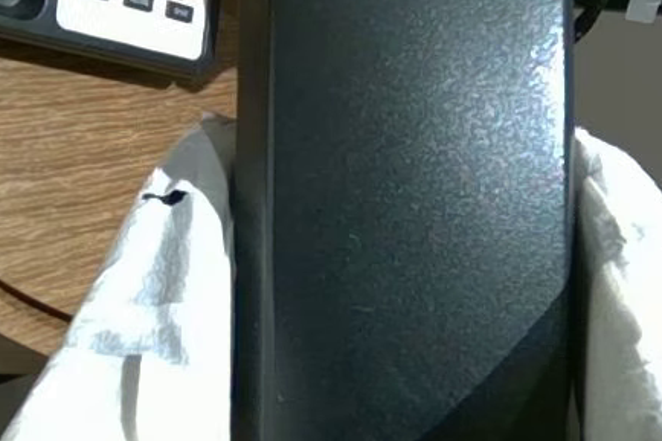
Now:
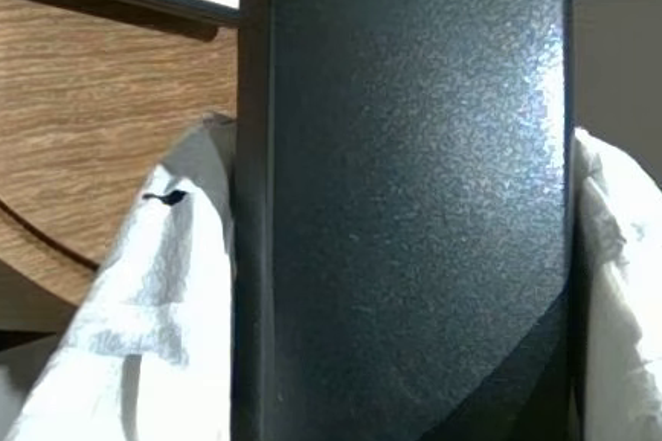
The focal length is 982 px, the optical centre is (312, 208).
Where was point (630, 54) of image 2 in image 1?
[591, 91]
